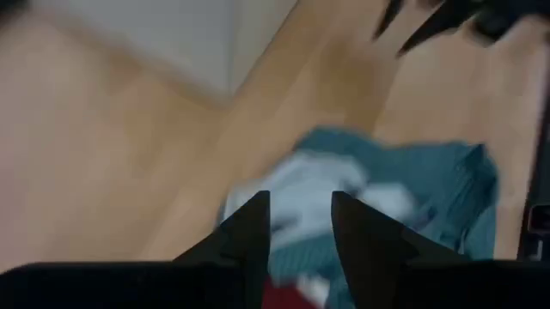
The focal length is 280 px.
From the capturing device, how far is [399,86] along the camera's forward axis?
16.43 inches

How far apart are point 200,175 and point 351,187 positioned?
0.170 metres

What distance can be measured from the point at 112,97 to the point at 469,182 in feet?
1.552

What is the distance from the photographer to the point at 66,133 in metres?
0.309

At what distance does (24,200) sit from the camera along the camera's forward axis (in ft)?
0.928

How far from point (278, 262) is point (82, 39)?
359 millimetres

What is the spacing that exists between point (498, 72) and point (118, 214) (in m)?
0.605

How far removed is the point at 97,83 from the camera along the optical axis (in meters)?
0.333

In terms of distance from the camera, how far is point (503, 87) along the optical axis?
457mm

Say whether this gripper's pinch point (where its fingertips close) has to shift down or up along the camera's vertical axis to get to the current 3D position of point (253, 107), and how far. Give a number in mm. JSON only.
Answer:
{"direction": "up", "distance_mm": 83}

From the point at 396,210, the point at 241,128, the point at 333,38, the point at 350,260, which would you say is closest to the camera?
the point at 350,260

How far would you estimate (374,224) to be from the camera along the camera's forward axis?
3.03 inches

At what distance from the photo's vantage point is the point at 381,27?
356 mm

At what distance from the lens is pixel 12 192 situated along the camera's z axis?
283 millimetres

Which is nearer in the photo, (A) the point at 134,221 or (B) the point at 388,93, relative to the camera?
(A) the point at 134,221

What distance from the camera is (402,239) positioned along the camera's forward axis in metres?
0.068

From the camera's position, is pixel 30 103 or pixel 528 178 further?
pixel 528 178

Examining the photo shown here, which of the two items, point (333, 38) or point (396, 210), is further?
point (333, 38)

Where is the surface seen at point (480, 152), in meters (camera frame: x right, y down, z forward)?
(0.279, -0.006, 0.377)

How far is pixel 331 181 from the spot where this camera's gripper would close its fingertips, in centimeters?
19.1

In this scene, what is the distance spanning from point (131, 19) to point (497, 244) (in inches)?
20.72

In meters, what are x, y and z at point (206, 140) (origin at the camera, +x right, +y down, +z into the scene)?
(-0.085, -0.020, 0.337)

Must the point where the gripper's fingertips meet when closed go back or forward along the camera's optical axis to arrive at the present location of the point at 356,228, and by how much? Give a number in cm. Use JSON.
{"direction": "back", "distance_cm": 2.9}

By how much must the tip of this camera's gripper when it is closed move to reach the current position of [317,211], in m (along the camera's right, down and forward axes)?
(0.029, 0.034, 0.160)

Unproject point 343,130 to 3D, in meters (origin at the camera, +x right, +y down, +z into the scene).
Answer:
(0.088, -0.035, 0.371)

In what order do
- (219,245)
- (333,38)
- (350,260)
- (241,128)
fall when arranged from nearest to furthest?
(219,245) < (350,260) < (241,128) < (333,38)

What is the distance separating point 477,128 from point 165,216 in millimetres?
458
